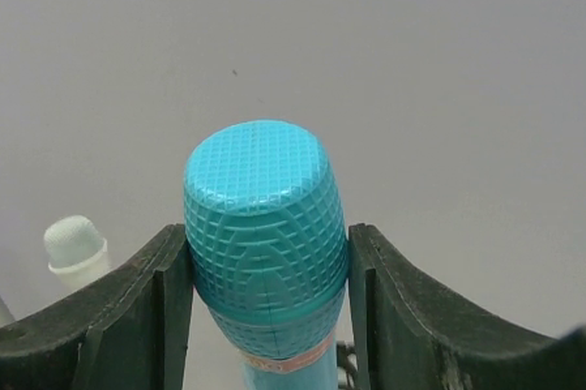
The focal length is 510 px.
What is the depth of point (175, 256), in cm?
11.9
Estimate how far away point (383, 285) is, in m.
0.10
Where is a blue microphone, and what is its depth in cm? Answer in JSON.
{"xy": [262, 213], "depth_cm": 11.4}
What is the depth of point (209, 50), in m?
0.41
